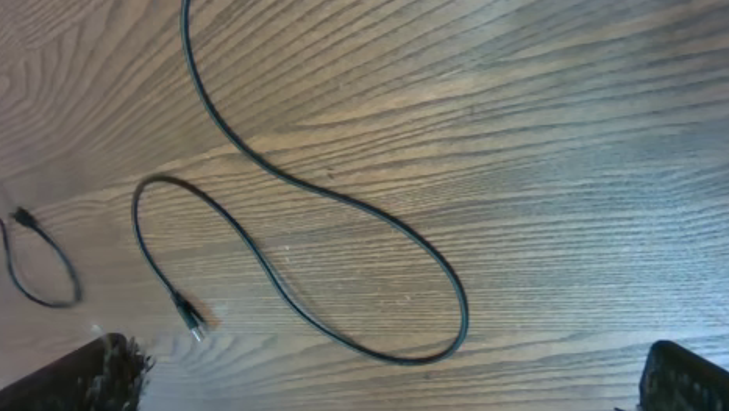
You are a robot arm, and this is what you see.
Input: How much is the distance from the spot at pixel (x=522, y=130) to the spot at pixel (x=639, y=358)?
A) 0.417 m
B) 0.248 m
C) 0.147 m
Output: C
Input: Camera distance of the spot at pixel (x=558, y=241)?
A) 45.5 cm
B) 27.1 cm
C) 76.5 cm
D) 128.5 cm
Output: B
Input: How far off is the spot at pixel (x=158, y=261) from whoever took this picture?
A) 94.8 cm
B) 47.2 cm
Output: B
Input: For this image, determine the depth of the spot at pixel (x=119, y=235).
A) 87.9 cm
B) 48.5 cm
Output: B
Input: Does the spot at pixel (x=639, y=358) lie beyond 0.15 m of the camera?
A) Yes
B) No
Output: A
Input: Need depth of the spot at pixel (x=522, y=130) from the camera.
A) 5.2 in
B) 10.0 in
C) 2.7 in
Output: B
